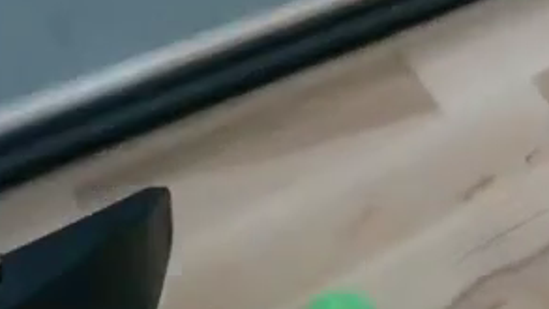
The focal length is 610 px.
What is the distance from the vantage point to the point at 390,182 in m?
0.287

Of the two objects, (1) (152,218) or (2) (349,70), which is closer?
(1) (152,218)

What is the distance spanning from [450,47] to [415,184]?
0.087 metres

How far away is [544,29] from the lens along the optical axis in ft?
1.087

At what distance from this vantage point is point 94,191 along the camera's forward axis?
0.282 metres

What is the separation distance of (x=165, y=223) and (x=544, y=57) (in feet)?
0.922

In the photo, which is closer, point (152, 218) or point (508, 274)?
point (152, 218)

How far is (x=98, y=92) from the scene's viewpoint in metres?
0.301

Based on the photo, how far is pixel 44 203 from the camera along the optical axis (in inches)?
11.00

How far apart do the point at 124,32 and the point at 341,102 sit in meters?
1.024

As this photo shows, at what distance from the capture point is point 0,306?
0.225 ft

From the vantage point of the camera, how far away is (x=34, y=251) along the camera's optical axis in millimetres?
83

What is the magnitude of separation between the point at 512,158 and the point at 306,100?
10.7 centimetres

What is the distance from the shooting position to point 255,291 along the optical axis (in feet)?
0.867

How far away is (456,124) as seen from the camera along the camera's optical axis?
302 mm

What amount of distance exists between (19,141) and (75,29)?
103.7cm

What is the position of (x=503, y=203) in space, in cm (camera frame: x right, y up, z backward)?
(11.0, -2.3, -28.3)

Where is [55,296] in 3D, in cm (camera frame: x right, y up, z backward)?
(-2.5, -1.6, -7.5)

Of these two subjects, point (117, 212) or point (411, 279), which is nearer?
point (117, 212)

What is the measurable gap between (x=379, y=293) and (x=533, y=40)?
0.172 m

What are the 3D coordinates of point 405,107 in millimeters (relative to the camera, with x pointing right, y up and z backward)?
(68, 24, -306)
